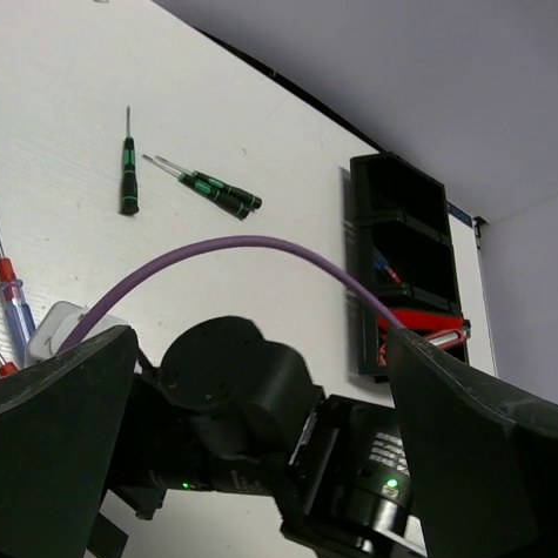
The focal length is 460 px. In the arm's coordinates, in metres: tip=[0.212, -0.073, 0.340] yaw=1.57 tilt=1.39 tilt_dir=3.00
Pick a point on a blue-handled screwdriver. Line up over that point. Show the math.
Blue-handled screwdriver: at (19, 316)
Going straight down, the gripper lands at: (26, 441)
Error right in the picture ≈ -0.031 m
Error up in the picture ≈ 0.100 m
Picture right, in the arm's axes = (cos(yaw), sin(yaw)) = (cos(1.57), sin(1.57)) = (0.001, 1.000)
Picture up, in the arm's axes = (-sin(yaw), cos(yaw)) = (-1.000, 0.001)
Move = error right × picture right + error up × picture up = -0.031 × (0.001, 1.000) + 0.100 × (-1.000, 0.001) = (-0.100, -0.031) m
Goal = tip + move = (0.212, -0.073) + (-0.100, -0.031) = (0.112, -0.104) m
Length of the move = √((-0.100)² + (-0.031)²) = 0.105 m
Lined up to begin with (within 0.02 m)? 0.105 ≥ 0.02, so no
